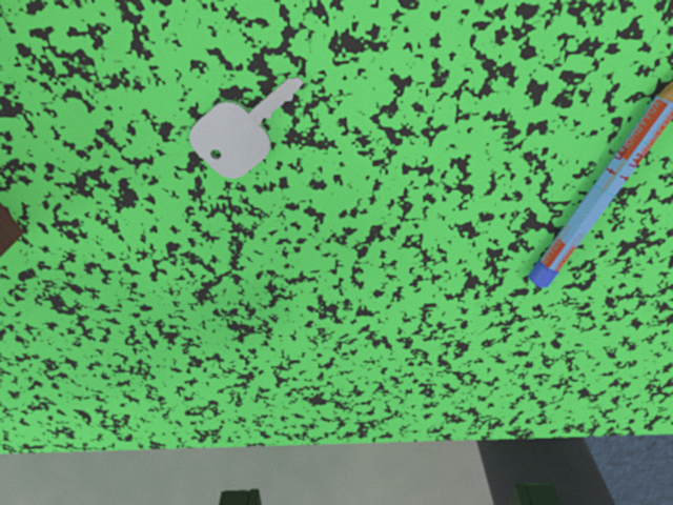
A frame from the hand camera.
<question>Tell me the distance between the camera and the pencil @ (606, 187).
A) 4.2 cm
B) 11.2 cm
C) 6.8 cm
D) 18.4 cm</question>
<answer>D</answer>
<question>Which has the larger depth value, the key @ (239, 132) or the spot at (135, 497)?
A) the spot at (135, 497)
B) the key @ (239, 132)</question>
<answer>A</answer>
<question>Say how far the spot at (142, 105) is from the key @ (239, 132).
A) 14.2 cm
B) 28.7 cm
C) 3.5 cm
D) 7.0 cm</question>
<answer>C</answer>
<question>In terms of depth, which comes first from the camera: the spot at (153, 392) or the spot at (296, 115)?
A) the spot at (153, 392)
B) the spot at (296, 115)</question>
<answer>B</answer>
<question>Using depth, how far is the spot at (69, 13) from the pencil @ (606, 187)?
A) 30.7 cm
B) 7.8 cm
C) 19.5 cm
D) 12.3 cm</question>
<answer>C</answer>
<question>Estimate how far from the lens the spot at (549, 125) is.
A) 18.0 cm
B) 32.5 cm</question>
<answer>A</answer>
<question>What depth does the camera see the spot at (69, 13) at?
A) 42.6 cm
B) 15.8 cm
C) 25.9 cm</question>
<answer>B</answer>
